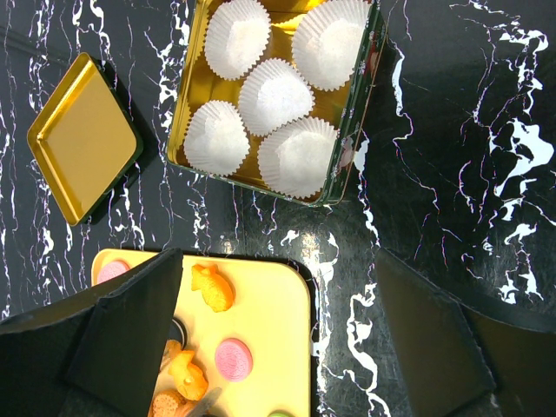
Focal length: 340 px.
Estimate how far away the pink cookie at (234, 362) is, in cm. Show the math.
Real size ~ 4.6 cm
Edges: (234, 339), (234, 380)
Apparent size = 380 - 339 = 41 px
Distance from the camera = focal length * real size / apparent size = 340 * 4.6 / 41 = 38.1 cm
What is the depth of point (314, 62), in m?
0.289
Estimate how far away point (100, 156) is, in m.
0.453
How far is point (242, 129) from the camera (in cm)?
31.9
